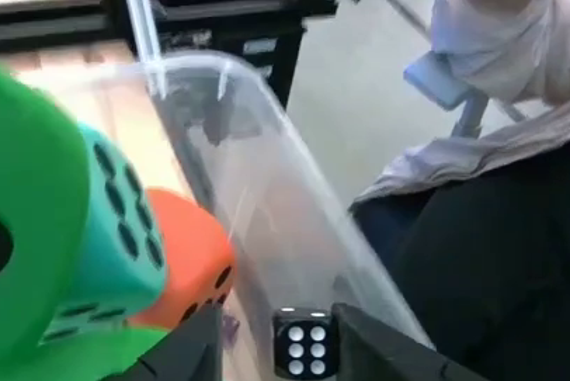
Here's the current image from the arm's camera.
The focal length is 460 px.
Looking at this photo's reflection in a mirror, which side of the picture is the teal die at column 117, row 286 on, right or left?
Right.
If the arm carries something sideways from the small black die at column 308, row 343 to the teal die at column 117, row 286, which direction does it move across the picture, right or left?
Left.
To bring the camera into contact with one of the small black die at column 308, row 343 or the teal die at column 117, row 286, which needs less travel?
The small black die.
